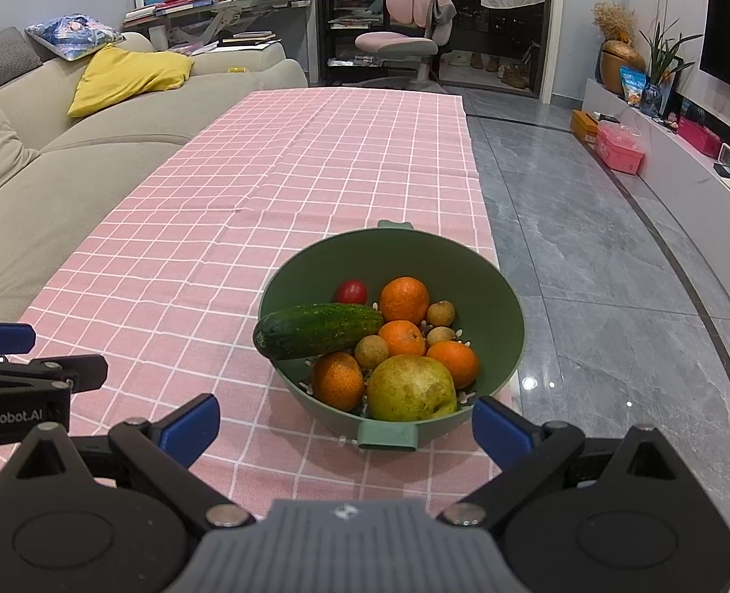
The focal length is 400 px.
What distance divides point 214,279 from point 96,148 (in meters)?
0.718

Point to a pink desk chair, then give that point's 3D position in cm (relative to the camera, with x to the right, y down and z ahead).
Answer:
(408, 1), at (27.3, -173.2, 190.2)

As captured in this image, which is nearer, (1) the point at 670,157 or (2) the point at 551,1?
(1) the point at 670,157

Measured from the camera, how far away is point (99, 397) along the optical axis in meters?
0.313

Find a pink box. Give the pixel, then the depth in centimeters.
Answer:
[618, 147], 163.5 centimeters

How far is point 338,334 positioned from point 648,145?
2.110 metres

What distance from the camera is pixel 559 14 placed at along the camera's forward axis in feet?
6.850

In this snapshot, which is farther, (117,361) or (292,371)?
(117,361)

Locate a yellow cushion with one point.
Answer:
(130, 77)

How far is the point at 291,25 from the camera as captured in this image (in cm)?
237.1

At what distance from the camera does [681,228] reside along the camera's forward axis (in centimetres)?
134.5

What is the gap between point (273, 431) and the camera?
0.992 ft

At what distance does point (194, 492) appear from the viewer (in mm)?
59

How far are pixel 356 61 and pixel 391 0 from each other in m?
0.572

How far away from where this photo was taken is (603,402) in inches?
30.48

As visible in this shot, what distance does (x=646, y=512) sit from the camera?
48mm

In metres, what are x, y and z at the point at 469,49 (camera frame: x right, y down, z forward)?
(1.039, -2.392, 3.308)

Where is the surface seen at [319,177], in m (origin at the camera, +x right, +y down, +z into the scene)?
(-0.070, -0.188, 0.618)

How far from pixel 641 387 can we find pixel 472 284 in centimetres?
76.7

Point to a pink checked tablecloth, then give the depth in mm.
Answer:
(224, 199), 568 mm

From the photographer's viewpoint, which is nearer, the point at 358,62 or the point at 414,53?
the point at 414,53
